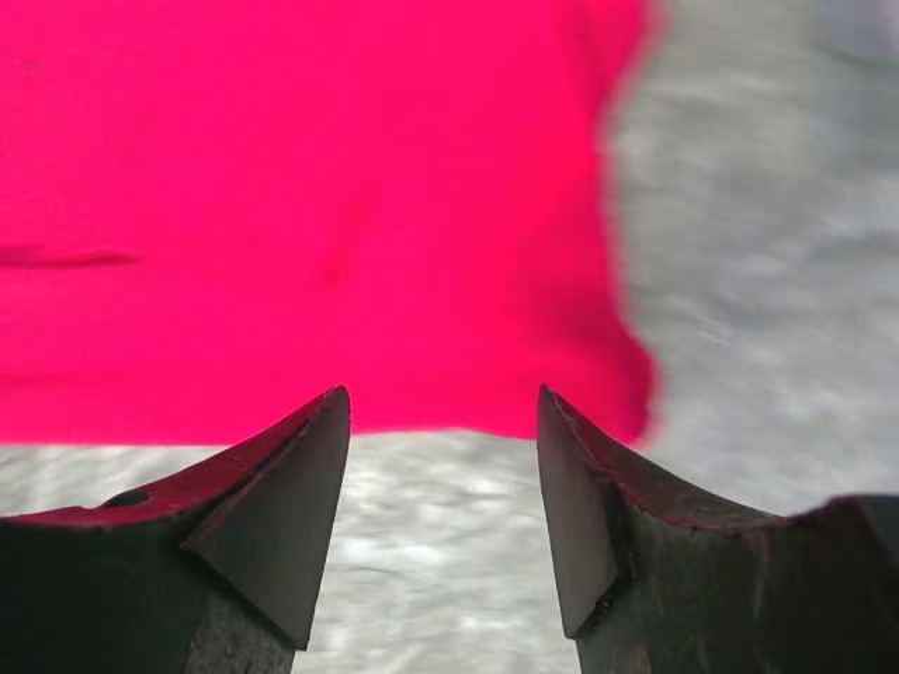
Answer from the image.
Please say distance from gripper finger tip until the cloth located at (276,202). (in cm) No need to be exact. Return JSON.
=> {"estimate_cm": 12}
